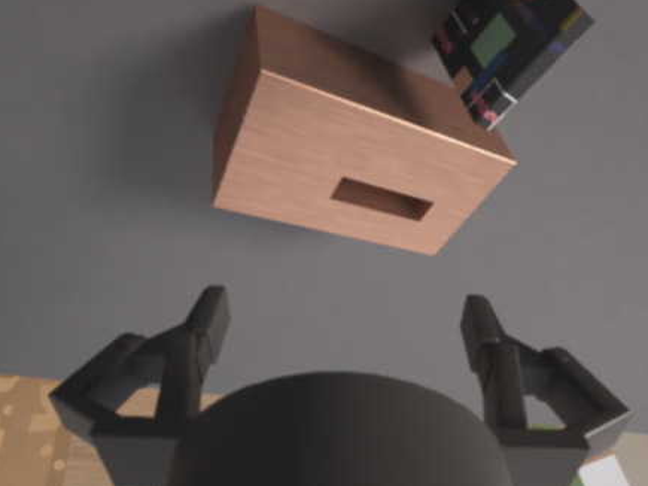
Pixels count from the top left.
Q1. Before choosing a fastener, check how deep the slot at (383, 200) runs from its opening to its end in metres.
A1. 0.020

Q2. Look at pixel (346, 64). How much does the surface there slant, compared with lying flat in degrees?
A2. 90

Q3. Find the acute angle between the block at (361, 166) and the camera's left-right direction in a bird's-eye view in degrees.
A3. 24

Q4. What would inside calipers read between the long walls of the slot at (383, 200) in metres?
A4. 0.015

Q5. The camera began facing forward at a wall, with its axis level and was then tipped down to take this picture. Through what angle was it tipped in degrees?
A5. 41

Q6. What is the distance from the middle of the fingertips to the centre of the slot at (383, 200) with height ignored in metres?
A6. 0.043

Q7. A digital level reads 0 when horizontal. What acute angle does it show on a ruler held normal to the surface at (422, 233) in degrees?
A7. 90

